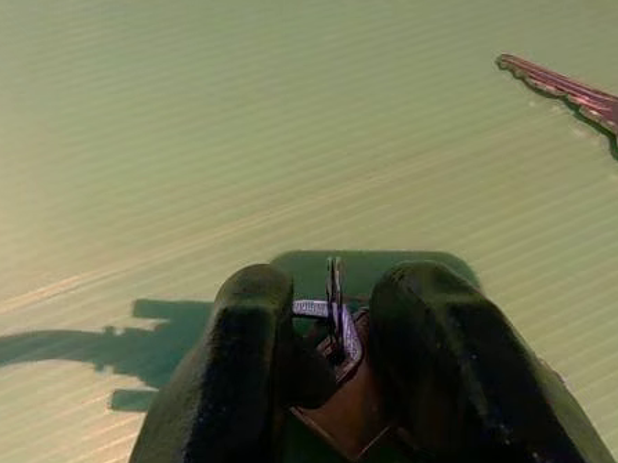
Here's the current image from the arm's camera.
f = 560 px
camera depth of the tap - not found
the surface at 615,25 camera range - 157 mm
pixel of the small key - 339,380
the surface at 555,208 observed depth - 128 mm
